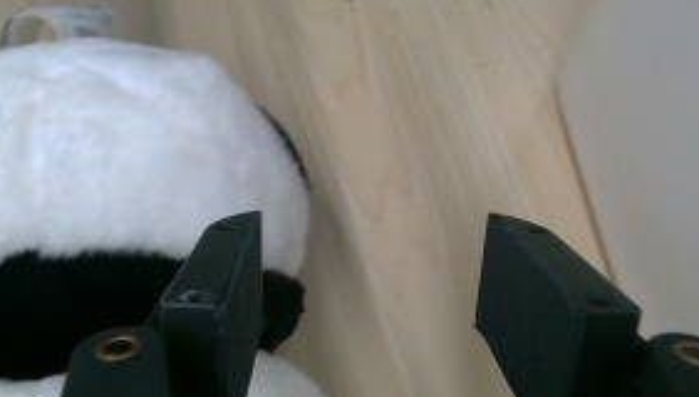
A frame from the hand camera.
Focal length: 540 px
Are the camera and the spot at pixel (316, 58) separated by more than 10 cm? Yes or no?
Yes.
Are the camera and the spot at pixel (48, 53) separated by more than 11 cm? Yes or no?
Yes.
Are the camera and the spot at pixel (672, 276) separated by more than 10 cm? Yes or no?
Yes.
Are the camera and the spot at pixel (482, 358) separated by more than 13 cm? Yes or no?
Yes.
